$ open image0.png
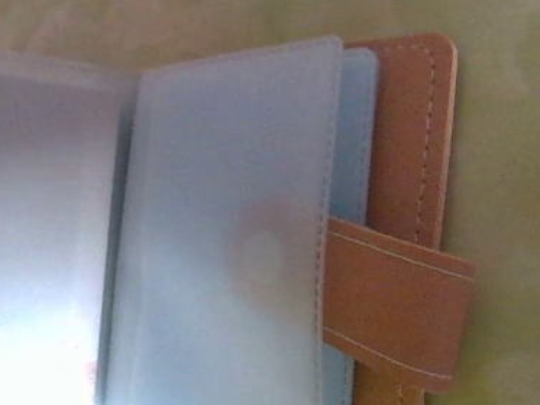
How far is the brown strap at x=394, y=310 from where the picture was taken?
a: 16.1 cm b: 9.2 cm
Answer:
b
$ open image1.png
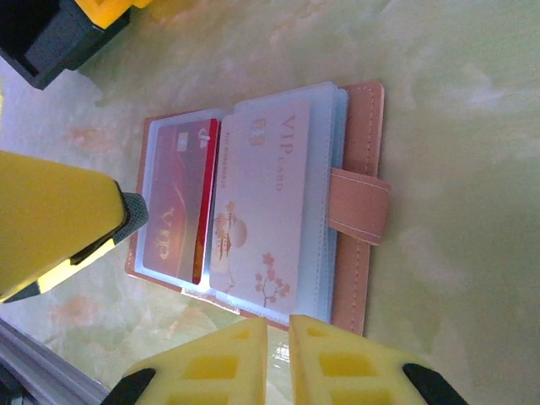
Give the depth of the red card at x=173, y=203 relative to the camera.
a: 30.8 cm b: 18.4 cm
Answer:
b
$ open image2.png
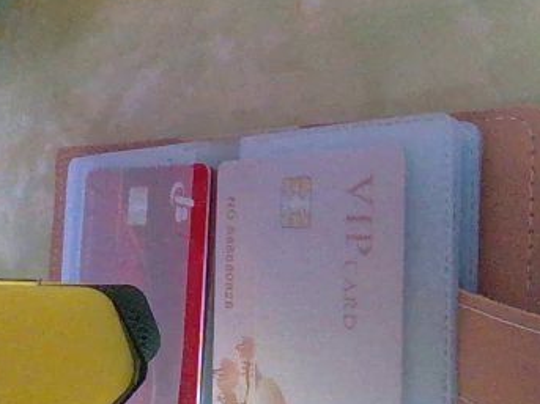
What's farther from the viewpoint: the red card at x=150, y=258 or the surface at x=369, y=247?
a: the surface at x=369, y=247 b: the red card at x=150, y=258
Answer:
b
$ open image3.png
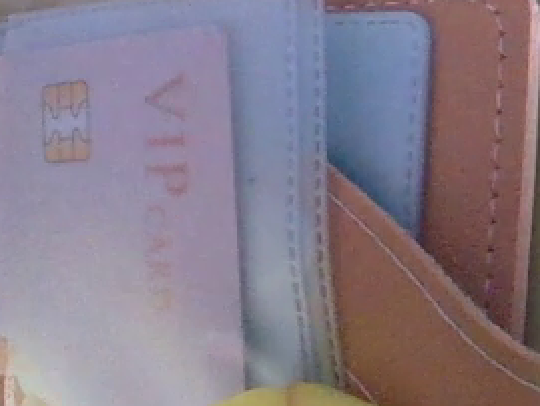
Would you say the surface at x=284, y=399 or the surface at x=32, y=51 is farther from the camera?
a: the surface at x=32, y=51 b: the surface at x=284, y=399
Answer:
a
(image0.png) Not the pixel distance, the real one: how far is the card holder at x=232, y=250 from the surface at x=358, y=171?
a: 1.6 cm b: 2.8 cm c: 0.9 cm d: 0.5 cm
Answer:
b
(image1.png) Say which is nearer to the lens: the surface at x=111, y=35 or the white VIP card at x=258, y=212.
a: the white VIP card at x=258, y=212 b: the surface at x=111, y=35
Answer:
a
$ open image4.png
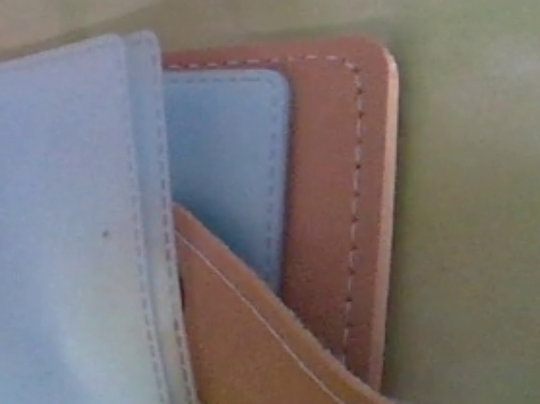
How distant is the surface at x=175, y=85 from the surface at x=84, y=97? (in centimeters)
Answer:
1.2 cm
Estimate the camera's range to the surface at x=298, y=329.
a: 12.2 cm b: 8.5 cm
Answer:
b
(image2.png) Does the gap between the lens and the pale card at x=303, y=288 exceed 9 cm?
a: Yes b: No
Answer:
a
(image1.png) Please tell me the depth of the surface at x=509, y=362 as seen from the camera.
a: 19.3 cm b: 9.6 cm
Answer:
b
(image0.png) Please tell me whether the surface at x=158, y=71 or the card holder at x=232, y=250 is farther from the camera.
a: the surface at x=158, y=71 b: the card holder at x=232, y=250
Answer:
a
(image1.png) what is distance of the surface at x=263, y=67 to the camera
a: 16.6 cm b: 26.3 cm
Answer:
a
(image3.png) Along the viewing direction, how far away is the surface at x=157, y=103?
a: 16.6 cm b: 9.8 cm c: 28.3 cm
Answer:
b
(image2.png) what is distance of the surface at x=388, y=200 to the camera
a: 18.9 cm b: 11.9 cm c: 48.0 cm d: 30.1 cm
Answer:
b
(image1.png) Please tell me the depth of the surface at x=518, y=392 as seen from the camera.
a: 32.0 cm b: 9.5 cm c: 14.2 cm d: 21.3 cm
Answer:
b
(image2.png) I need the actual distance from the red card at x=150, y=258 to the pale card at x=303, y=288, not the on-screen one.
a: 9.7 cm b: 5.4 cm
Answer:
b
